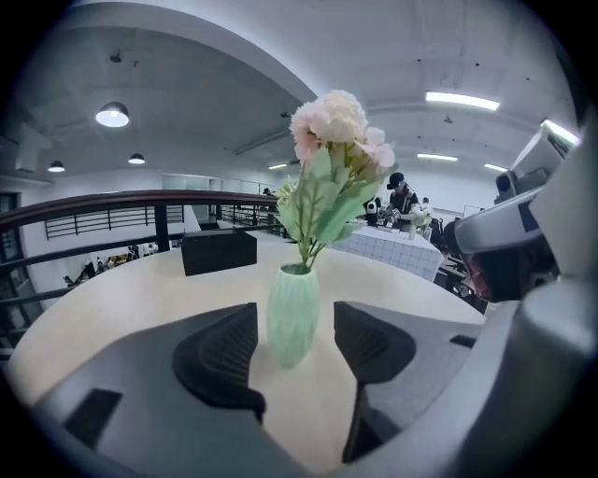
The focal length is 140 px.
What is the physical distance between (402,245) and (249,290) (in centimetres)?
105.0

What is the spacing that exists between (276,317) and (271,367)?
8.1cm

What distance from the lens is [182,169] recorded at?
3704mm

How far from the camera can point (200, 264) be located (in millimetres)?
317

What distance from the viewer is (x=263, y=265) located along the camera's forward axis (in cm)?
41.9

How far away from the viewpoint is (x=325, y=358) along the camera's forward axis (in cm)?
15.0

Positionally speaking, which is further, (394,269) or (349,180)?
(394,269)

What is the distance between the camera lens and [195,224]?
3476 mm

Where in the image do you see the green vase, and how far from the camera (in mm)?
[291,314], 117 mm

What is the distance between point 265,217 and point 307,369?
4.332 metres

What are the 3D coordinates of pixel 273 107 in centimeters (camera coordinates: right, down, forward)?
(-62.8, -316.5, 266.0)

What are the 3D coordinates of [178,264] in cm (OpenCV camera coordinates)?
(-35.8, 7.9, 34.2)

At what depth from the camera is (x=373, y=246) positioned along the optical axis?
3.370ft

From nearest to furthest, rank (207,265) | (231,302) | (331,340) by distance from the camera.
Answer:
1. (331,340)
2. (231,302)
3. (207,265)

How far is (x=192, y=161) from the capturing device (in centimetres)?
386.5

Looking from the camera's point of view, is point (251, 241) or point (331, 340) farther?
point (251, 241)

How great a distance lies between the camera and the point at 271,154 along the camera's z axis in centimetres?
530.7

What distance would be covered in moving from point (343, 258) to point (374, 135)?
0.478 m
